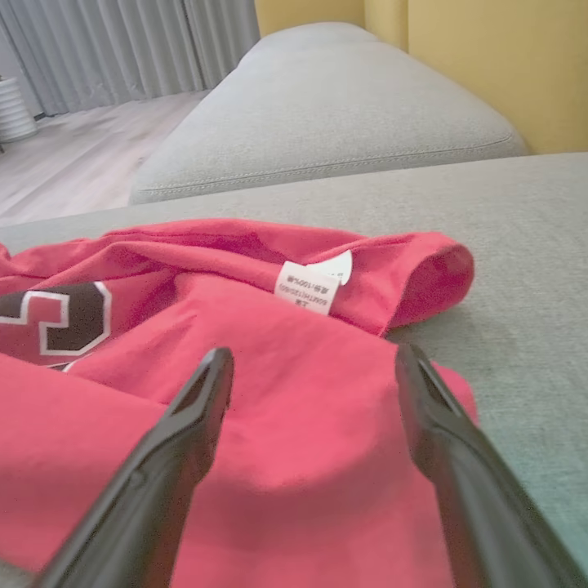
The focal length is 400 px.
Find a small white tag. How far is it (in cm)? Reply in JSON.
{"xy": [305, 287], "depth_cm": 16.5}
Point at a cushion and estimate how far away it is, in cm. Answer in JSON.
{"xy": [331, 107], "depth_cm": 59.0}
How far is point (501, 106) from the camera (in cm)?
60.8
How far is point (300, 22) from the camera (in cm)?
224.3
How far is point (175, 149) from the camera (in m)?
0.577
